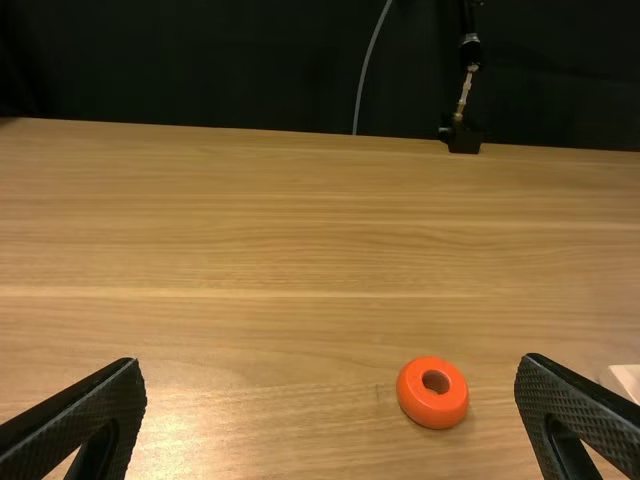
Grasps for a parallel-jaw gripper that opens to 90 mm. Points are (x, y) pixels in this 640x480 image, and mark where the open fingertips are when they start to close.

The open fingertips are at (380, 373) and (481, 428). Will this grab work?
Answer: Yes

